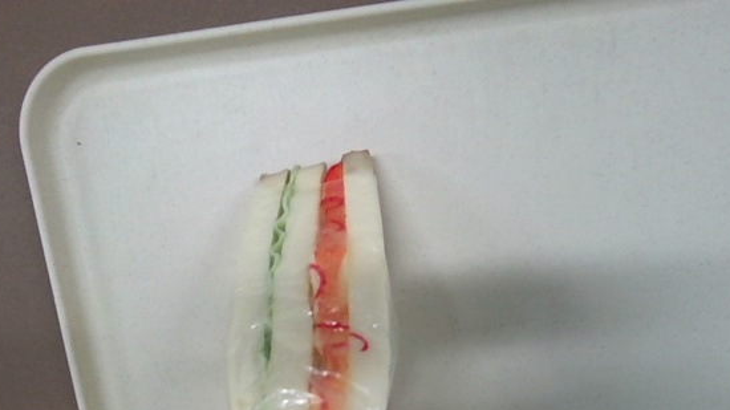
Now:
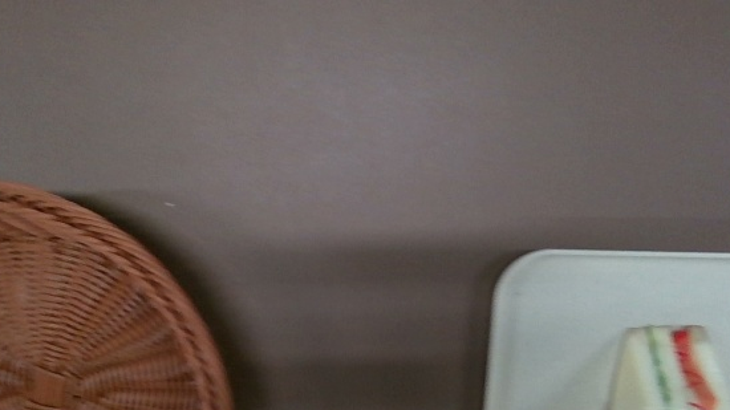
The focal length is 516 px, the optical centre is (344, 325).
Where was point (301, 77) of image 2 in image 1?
out of view
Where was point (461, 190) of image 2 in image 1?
out of view
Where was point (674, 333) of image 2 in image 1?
[329, 170]
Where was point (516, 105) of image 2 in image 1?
out of view
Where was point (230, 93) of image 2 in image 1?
out of view
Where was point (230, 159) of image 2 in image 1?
out of view
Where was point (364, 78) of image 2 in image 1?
out of view
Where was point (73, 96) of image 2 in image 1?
out of view
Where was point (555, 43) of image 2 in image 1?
out of view
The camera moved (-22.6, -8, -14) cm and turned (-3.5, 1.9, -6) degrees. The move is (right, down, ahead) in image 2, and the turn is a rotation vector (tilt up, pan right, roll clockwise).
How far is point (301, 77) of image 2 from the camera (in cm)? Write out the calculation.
Same point in image 1: out of view, so can't triangulate
Depth ≈ 32.2 cm
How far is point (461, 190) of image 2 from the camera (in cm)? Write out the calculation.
Same point in image 1: out of view, so can't triangulate
Depth ≈ 33.2 cm
